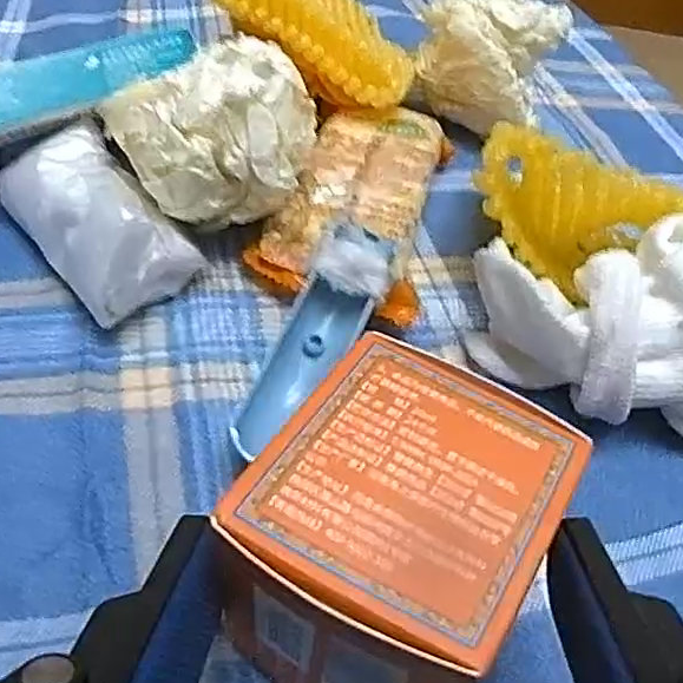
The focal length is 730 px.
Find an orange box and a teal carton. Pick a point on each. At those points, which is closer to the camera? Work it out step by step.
Orange box: pixel (392, 526), depth ≈ 9.9 cm
Teal carton: pixel (19, 100), depth ≈ 18.1 cm
Comparison: 9.9 < 18.1
Answer: orange box
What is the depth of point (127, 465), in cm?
15.6
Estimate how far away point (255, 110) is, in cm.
17.5
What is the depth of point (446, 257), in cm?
22.6
